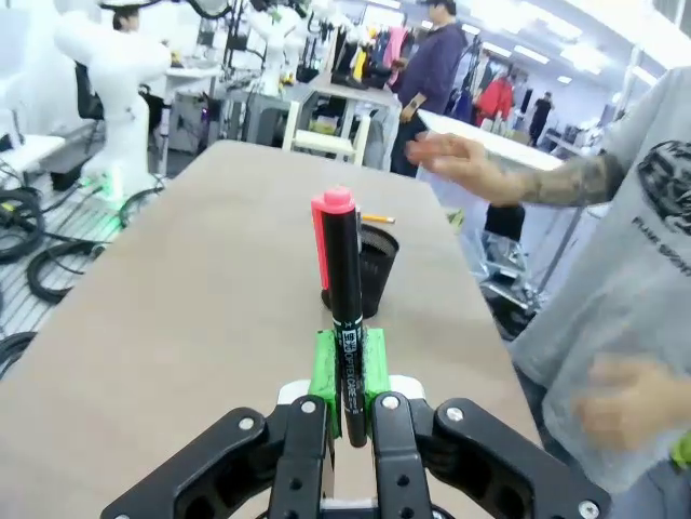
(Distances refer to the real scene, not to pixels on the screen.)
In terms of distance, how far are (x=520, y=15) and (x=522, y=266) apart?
3747mm

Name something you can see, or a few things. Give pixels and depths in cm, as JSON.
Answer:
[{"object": "pen holder", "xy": [374, 265], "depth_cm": 45.6}, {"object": "dark pen", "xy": [342, 293], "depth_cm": 11.7}]

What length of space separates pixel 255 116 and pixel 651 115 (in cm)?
224.5

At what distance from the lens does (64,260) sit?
25.03 inches

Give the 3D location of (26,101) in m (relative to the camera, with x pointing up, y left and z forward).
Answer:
(1.157, 2.213, 1.866)

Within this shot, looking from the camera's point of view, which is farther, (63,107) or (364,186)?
(63,107)

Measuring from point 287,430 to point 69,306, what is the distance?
43.3cm

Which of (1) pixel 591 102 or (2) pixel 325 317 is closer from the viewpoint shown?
(2) pixel 325 317

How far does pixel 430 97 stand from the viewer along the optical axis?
2208 millimetres

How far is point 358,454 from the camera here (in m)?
0.336

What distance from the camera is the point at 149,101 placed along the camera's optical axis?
7.264 feet

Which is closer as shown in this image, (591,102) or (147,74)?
(147,74)

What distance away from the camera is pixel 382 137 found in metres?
3.284

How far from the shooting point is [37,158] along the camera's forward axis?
0.818 m

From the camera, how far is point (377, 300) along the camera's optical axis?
19.63 inches

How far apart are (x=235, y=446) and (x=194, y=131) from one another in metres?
3.348

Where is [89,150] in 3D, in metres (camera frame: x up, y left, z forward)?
(0.958, 2.097, 2.614)

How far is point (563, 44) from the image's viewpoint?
13.164 feet
